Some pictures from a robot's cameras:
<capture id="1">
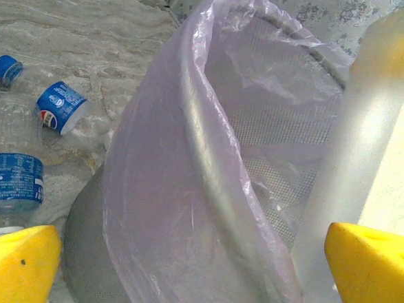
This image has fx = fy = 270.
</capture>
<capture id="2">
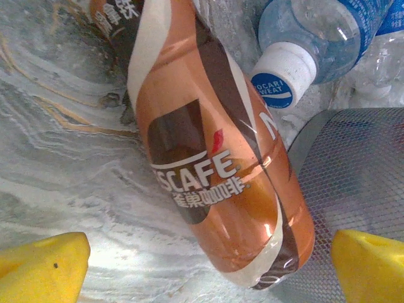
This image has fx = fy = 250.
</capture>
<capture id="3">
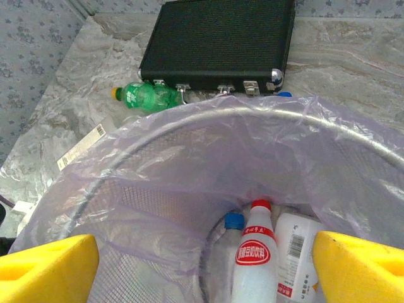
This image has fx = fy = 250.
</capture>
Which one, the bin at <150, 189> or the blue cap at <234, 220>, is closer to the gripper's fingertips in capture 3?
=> the bin
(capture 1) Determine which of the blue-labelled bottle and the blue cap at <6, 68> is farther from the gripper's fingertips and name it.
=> the blue cap
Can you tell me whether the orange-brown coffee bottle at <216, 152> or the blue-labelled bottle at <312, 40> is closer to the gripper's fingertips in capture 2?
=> the orange-brown coffee bottle
